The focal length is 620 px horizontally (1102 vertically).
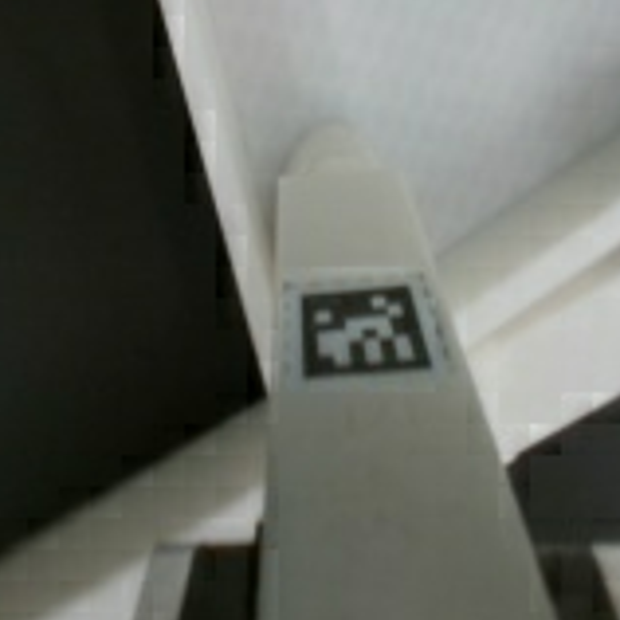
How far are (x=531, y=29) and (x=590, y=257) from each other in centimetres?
4.1

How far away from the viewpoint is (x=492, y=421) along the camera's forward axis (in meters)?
0.170

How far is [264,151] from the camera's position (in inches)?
7.03

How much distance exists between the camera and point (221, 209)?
0.154 metres

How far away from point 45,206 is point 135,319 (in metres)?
0.030

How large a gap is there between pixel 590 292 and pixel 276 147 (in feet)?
0.295

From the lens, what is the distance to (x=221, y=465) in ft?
0.607

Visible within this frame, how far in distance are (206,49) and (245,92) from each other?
0.024 meters

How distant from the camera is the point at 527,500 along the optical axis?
8.17 inches

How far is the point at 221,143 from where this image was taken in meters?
0.151

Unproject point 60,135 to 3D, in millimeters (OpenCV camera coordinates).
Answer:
(-69, -27, 176)

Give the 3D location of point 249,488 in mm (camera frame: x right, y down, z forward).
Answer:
(-17, 28, 173)

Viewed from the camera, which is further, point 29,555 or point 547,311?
point 29,555

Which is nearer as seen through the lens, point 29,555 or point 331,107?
point 331,107

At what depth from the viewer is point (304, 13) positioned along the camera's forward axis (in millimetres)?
171

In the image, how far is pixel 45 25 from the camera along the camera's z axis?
6.69 inches

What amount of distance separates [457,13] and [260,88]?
57mm

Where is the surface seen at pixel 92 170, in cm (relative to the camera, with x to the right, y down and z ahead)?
(-6.1, -2.2, 17.8)

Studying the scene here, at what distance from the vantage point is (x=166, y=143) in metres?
0.178

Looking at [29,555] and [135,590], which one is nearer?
[135,590]

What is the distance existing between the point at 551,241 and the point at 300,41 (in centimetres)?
7.7
